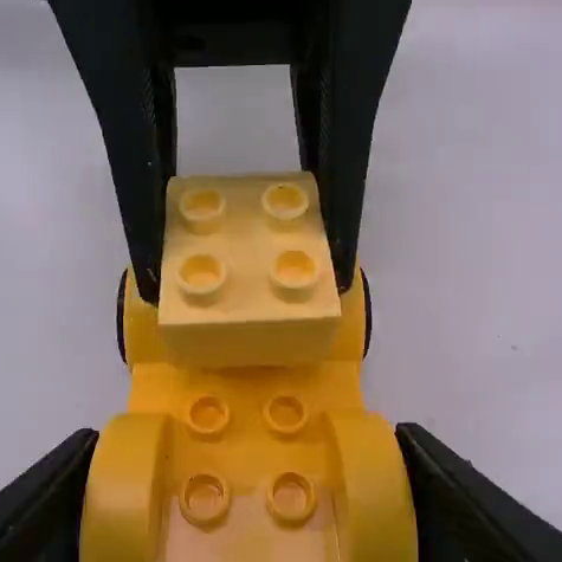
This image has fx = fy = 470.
**How wide must the gripper open to fit around the small yellow block located at (x=247, y=292), in centimetres? Roughly is fine. Number only.**
3

